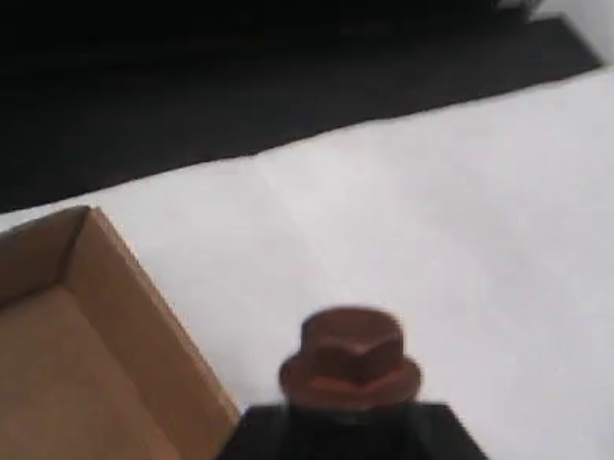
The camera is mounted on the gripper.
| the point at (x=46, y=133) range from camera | 33 centimeters |
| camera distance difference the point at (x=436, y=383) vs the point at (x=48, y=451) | 7 centimeters |
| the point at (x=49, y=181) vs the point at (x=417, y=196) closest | the point at (x=49, y=181) |
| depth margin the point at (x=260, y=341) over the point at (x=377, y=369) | 21 centimeters |
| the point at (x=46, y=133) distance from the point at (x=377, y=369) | 26 centimeters |
